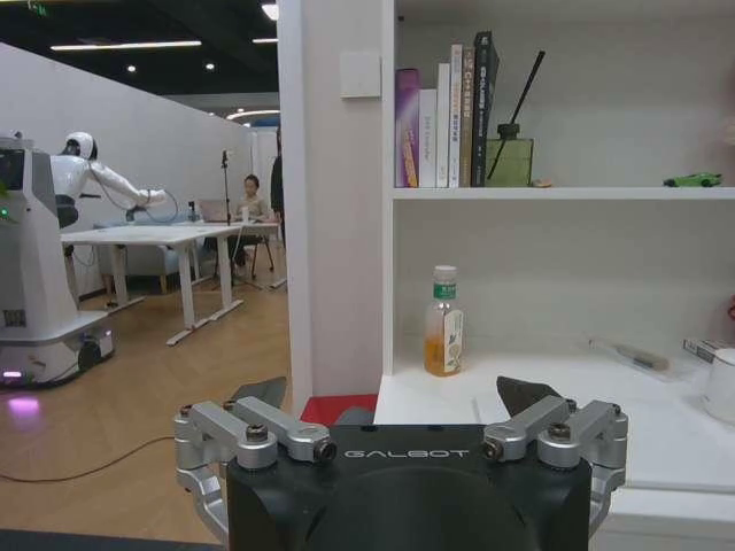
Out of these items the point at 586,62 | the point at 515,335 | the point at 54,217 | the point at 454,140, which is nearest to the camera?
the point at 454,140

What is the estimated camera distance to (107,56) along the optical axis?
18.412 ft

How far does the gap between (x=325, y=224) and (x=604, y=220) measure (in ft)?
2.013

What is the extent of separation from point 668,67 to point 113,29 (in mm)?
6574

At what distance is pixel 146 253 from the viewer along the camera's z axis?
4.315 m

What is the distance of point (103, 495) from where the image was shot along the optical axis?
1.634 meters

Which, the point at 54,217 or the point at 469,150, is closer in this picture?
the point at 469,150

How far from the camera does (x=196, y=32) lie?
528.0cm

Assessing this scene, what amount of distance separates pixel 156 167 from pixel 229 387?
3.517 metres

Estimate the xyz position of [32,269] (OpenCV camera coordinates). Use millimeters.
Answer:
(-1745, -61, 2325)

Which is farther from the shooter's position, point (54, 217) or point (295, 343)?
point (54, 217)

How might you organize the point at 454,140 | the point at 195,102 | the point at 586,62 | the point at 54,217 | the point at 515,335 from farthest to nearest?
the point at 195,102, the point at 54,217, the point at 515,335, the point at 586,62, the point at 454,140

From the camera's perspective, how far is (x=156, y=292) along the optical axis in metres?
4.510

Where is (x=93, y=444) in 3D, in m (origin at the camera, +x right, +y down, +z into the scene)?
(-1.200, 0.716, 1.952)

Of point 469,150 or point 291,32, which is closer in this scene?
point 469,150

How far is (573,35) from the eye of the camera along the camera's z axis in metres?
0.897

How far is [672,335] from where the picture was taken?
3.301 feet

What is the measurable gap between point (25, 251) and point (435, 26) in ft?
7.816

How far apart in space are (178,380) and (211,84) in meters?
4.672

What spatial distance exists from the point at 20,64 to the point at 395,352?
165.65 inches

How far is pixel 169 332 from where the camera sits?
339.9 centimetres

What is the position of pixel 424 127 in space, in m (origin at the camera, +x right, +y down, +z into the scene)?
(0.098, -0.270, 0.796)

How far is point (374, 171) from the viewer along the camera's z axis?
100.3cm
